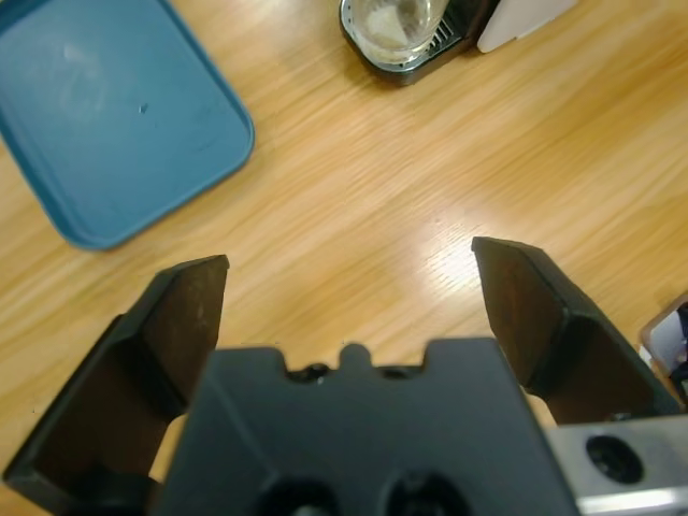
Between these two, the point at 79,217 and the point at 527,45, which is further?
the point at 527,45

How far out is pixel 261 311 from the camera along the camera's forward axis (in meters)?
0.251

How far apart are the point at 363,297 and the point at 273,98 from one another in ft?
0.583

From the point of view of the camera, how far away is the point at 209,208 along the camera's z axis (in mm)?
252

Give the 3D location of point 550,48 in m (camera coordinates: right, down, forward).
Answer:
(0.176, -0.203, 0.277)

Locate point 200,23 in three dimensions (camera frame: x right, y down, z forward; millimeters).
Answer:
(-124, -210, 259)

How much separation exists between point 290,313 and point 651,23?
0.433 meters

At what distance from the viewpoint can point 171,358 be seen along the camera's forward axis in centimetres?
8.2

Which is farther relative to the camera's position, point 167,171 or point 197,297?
point 167,171

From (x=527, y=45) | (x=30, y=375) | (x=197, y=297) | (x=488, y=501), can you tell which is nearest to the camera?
(x=488, y=501)

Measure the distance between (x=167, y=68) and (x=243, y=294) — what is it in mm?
193

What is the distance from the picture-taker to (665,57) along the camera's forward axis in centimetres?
28.4

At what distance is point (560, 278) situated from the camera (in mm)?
82

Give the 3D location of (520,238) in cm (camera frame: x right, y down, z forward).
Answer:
(14.2, -3.4, 26.7)

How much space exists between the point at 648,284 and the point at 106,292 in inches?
17.55

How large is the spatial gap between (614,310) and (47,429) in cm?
35.0

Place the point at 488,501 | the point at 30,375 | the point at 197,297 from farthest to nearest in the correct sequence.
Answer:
the point at 30,375 > the point at 197,297 > the point at 488,501

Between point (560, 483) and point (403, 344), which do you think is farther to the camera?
point (403, 344)

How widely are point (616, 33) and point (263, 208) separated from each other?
358 mm

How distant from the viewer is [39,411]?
23.6 centimetres

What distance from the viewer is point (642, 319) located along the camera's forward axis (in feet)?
0.887

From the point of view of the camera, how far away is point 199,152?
253 millimetres

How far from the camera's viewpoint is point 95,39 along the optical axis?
9.92 inches
